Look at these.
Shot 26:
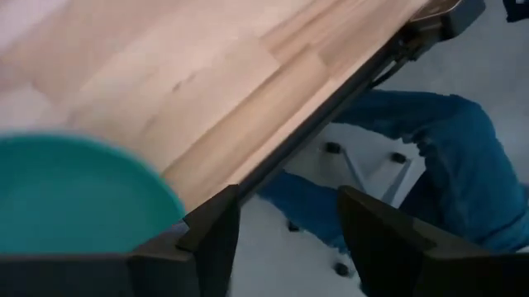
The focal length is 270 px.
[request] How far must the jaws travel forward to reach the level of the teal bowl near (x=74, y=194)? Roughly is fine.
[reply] roughly 9 cm
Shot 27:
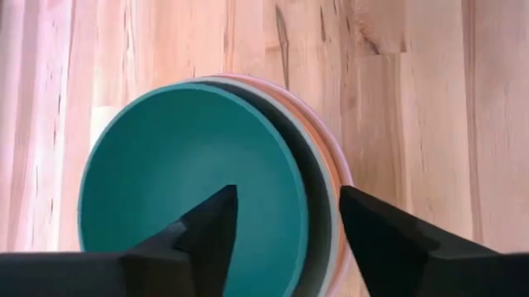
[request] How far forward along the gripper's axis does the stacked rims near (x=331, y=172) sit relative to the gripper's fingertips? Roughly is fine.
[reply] roughly 3 cm
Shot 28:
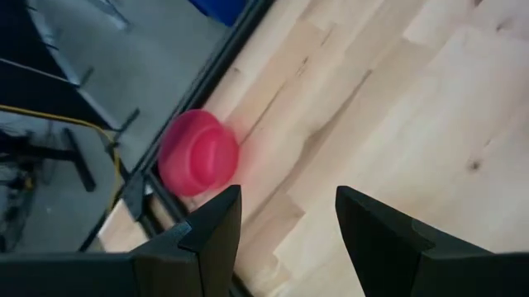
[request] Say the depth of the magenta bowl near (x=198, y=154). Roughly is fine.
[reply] roughly 41 cm
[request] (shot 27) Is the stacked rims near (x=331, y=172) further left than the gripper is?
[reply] no
